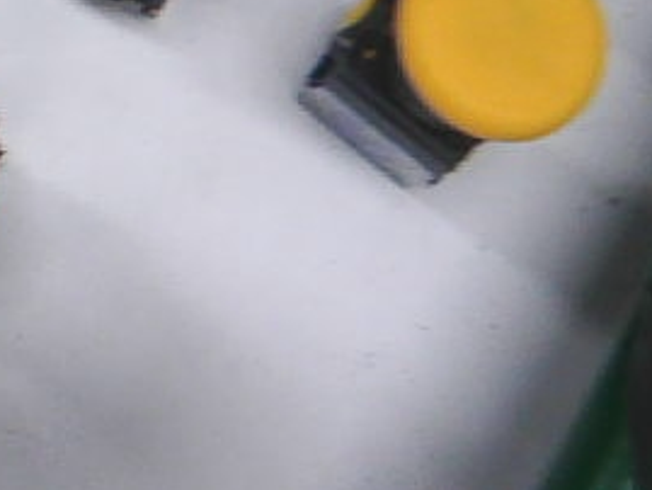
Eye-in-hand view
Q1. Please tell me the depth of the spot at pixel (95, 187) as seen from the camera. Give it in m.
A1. 0.265 m.

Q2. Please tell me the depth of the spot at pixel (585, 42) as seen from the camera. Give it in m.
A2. 0.215 m.

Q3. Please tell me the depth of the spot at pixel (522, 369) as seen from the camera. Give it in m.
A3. 0.288 m.

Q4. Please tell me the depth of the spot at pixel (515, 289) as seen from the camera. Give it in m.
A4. 0.289 m.

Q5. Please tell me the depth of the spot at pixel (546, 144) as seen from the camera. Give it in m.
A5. 0.293 m.

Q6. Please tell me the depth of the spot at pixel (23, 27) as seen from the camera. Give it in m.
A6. 0.263 m.

